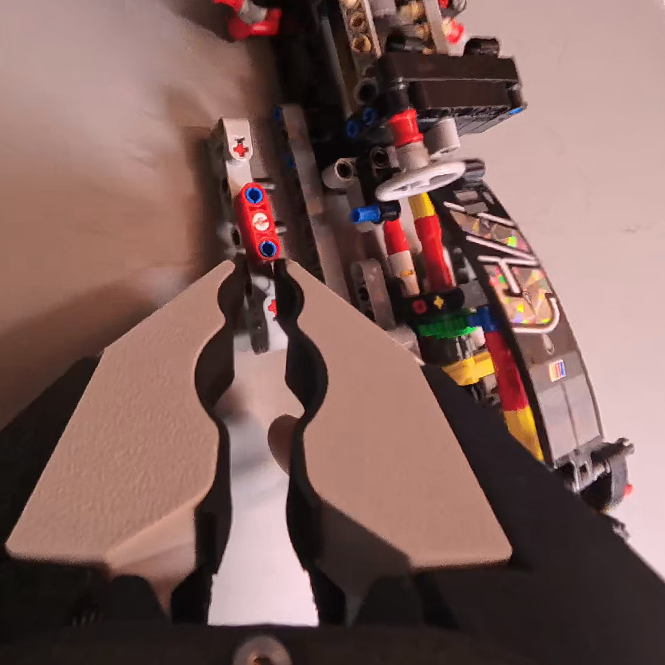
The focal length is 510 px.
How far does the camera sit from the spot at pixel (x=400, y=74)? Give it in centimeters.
13.7cm

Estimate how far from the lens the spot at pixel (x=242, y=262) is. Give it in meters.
0.124m

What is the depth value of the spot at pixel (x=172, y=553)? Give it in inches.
2.7in

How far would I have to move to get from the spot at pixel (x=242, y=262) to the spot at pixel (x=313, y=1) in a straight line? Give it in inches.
3.6in

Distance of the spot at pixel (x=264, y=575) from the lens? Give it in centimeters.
15.6cm

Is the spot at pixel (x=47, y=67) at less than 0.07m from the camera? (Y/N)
N

